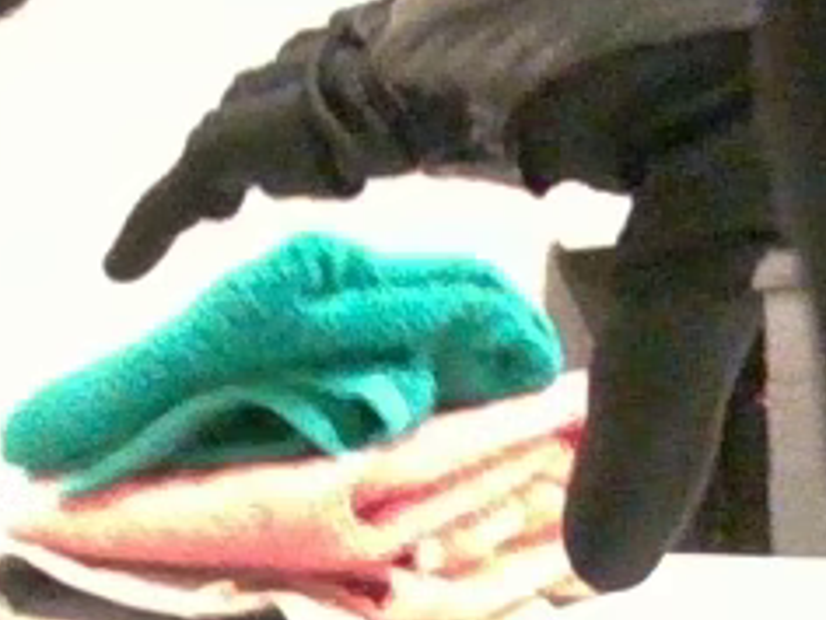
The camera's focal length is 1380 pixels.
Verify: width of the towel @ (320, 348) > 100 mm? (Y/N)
N
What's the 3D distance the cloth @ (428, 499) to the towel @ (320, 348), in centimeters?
7.0 cm
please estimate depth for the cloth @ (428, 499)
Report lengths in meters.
0.505 m
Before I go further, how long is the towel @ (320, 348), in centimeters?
22.0 cm
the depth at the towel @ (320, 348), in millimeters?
488 mm
